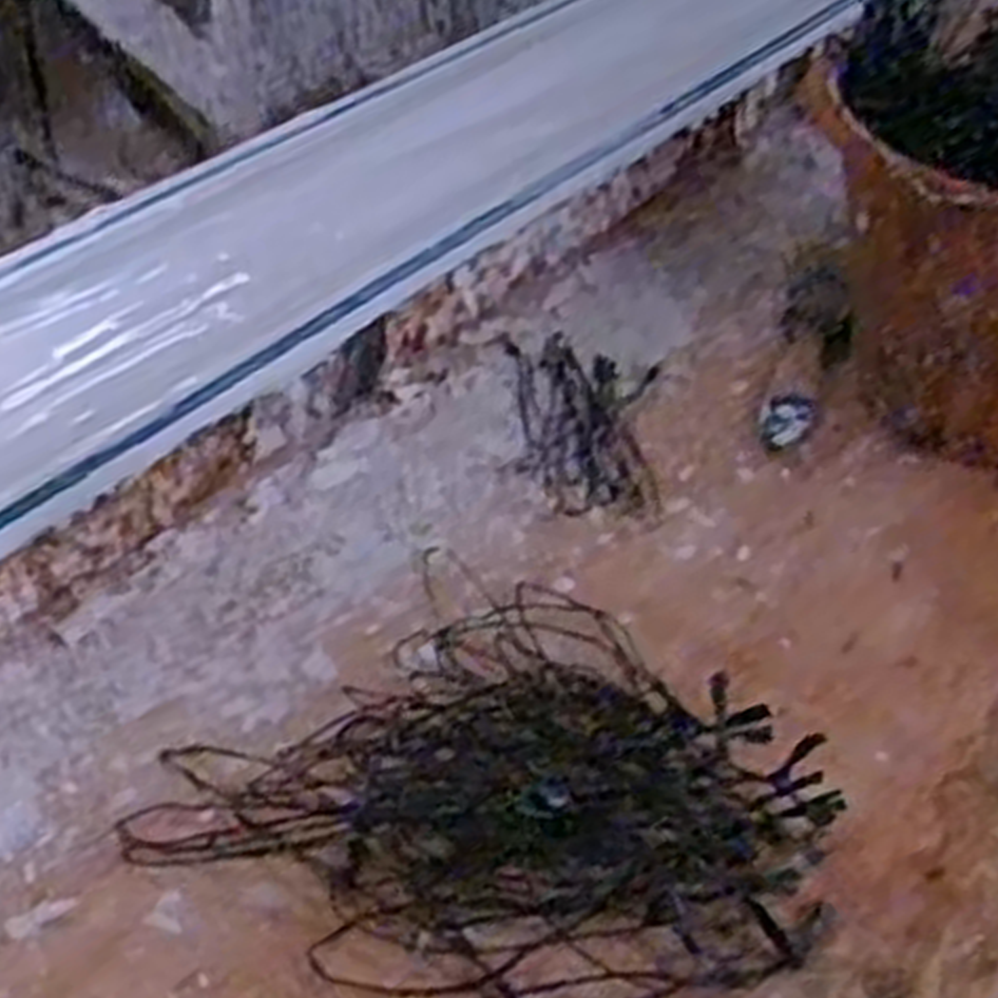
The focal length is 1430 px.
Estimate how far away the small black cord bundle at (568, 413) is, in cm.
75.3
